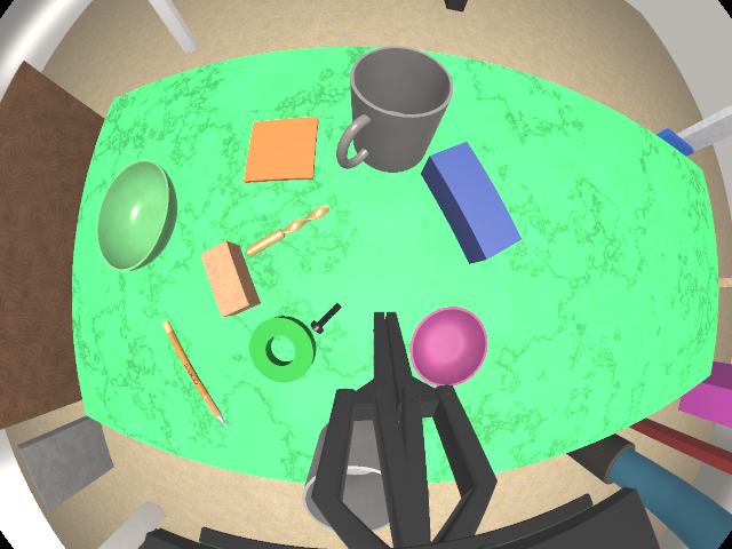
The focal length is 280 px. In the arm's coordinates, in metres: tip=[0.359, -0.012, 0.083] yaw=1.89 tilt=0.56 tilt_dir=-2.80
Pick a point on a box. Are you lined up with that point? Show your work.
Box: pixel (230, 279)
Where the gripper would land: (373, 306)
Error right in the picture ≈ -0.143 m
Error up in the picture ≈ 0.027 m
Picture right, in the arm's axes = (cos(yaw), sin(yaw)) = (cos(1.89), sin(1.89)) = (-0.314, 0.949)
Picture up, in the arm's axes = (-sin(yaw), cos(yaw)) = (-0.949, -0.314)
Move = error right * picture right + error up * picture up = -0.143 * (-0.314, 0.949) + 0.027 * (-0.949, -0.314) = (0.019, -0.144) m
New position = tip + move = (0.359, -0.012) + (0.019, -0.144) = (0.378, -0.156) m
Distance to move = sqrt(0.019^2 + (-0.144)^2) = 0.145 m
Lined up (within 0.02 m)? 0.145 >= 0.02, so no
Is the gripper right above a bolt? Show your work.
Bolt: pixel (325, 318)
Where the gripper would land: (373, 306)
Error right in the picture ≈ -0.049 m
Error up in the picture ≈ -0.011 m
Picture right, in the arm's axes = (cos(yaw), sin(yaw)) = (cos(1.89), sin(1.89)) = (-0.314, 0.949)
Picture up, in the arm's axes = (-sin(yaw), cos(yaw)) = (-0.949, -0.314)
Move = error right * picture right + error up * picture up = -0.049 * (-0.314, 0.949) + (-0.011) * (-0.949, -0.314) = (0.026, -0.043) m
New position = tip + move = (0.359, -0.012) + (0.026, -0.043) = (0.385, -0.055) m
Distance to move = sqrt(0.026^2 + (-0.043)^2) = 0.050 m
Lined up (within 0.02 m)? 0.050 >= 0.02, so no
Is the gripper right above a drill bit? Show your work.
Drill bit: pixel (288, 229)
Where the gripper would land: (373, 306)
Error right in the picture ≈ -0.090 m
Error up in the picture ≈ 0.081 m
Picture right, in the arm's axes = (cos(yaw), sin(yaw)) = (cos(1.89), sin(1.89)) = (-0.314, 0.949)
Picture up, in the arm's axes = (-sin(yaw), cos(yaw)) = (-0.949, -0.314)
Move = error right * picture right + error up * picture up = -0.090 * (-0.314, 0.949) + 0.081 * (-0.949, -0.314) = (-0.049, -0.111) m
New position = tip + move = (0.359, -0.012) + (-0.049, -0.111) = (0.310, -0.123) m
Distance to move = sqrt((-0.049)^2 + (-0.111)^2) = 0.121 m
Lined up (within 0.02 m)? 0.121 >= 0.02, so no
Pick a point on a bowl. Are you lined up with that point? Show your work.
Bowl: pixel (448, 347)
Where the gripper would land: (373, 306)
Error right in the picture ≈ 0.081 m
Error up in the picture ≈ -0.045 m
Picture right, in the arm's axes = (cos(yaw), sin(yaw)) = (cos(1.89), sin(1.89)) = (-0.314, 0.949)
Picture up, in the arm's axes = (-sin(yaw), cos(yaw)) = (-0.949, -0.314)
Move = error right * picture right + error up * picture up = 0.081 * (-0.314, 0.949) + (-0.045) * (-0.949, -0.314) = (0.017, 0.091) m
New position = tip + move = (0.359, -0.012) + (0.017, 0.091) = (0.376, 0.079) m
Distance to move = sqrt(0.017^2 + 0.091^2) = 0.093 m
Lined up (within 0.02 m)? 0.093 >= 0.02, so no
